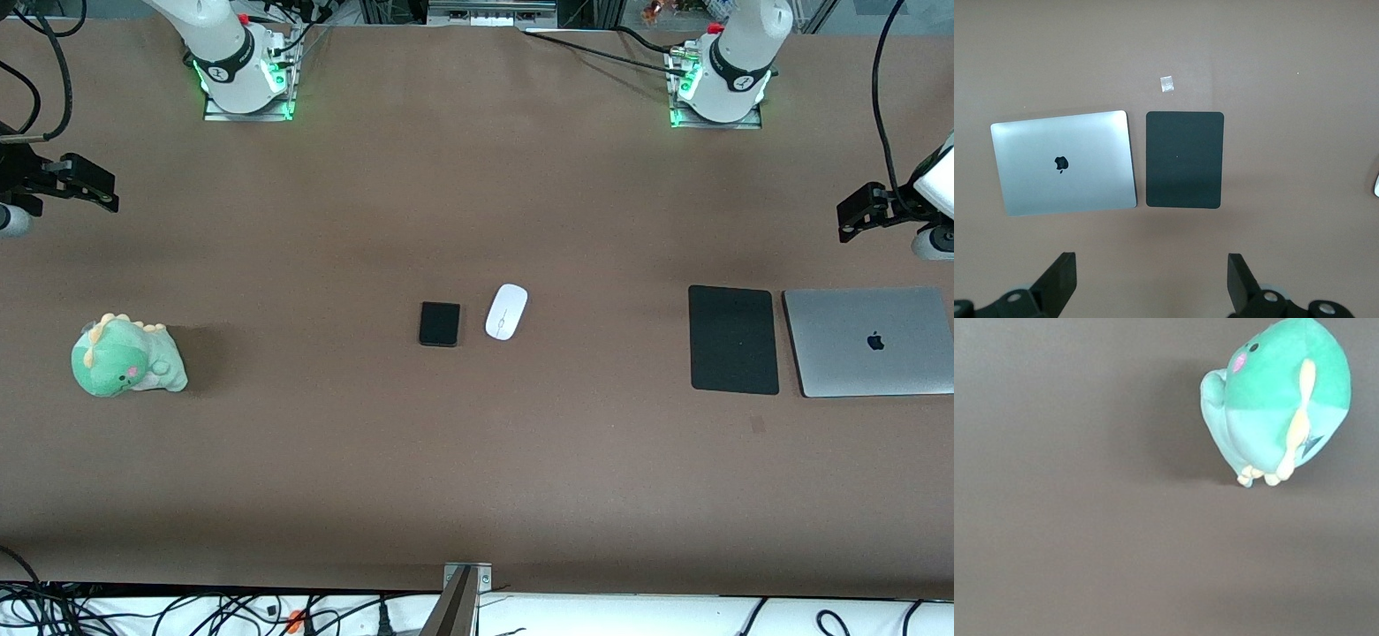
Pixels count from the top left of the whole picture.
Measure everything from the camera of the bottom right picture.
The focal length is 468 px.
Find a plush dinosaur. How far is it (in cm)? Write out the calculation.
Pixel: (1279, 398)
Edges: (1238, 350), (1319, 451)
Size in pixels = √((1319 - 1238)² + (451 - 350)²) = 129 px
Real size ≈ 10.7 cm
Depth = focal length · real size / size in pixels = 468 · 10.7 / 129 = 38.8 cm
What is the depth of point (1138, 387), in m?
0.533
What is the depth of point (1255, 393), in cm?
37.2
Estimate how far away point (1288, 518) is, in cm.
56.6
